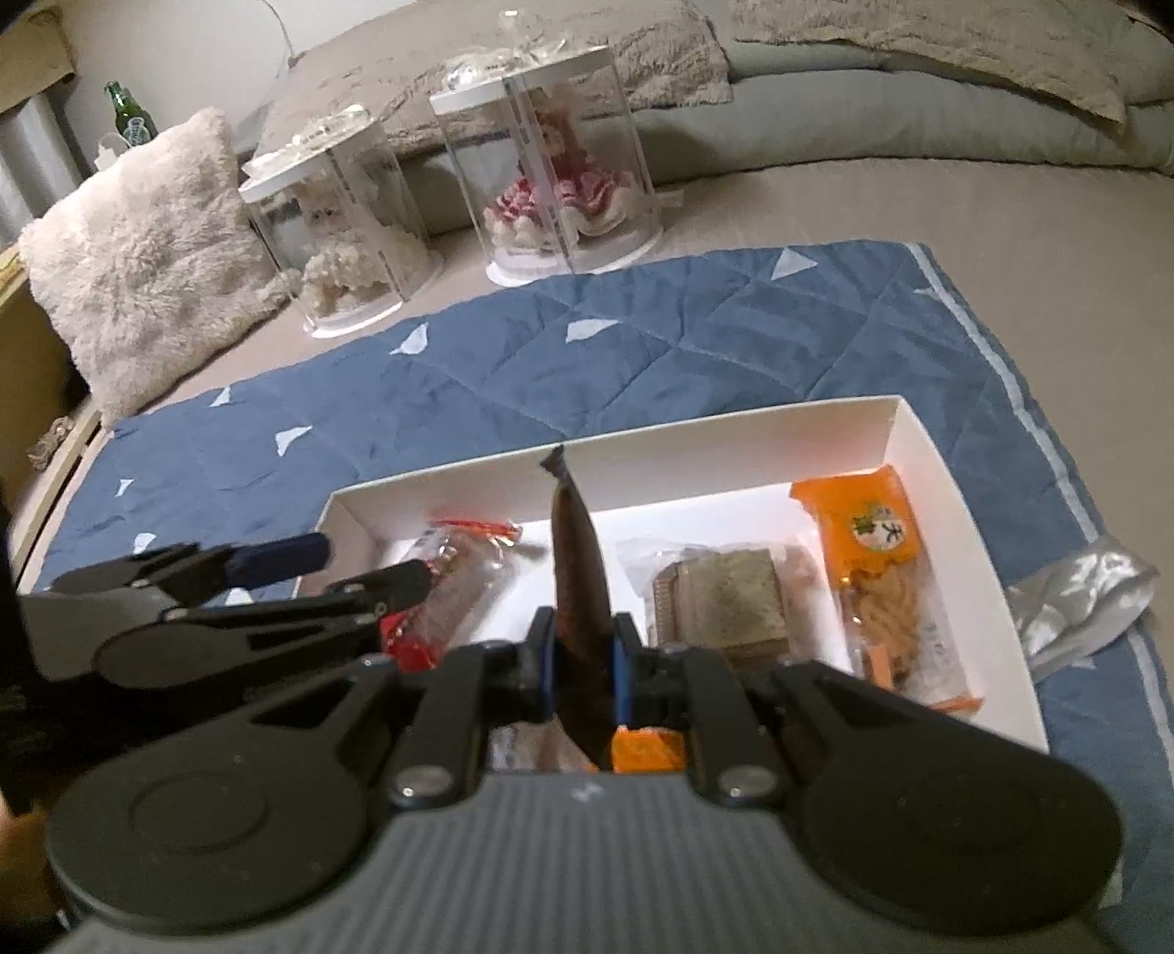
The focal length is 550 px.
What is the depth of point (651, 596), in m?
0.251
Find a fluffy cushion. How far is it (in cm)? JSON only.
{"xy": [147, 250], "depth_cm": 48.1}
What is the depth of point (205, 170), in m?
0.513
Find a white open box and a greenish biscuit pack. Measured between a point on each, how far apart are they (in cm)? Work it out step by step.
White open box: at (939, 519), depth ~ 21.0 cm
Greenish biscuit pack: at (723, 599), depth ~ 21.0 cm
Difference in the image plane ~ 10.9 cm
Depth difference = 21.0 - 21.0 = 0.0 cm
Total distance = sqrt(difference in the image plane**2 + depth difference**2) = sqrt(10.9**2 + 0.0**2) = 10.9 cm
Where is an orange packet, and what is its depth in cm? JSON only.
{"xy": [874, 544], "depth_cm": 21.3}
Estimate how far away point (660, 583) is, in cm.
22.9
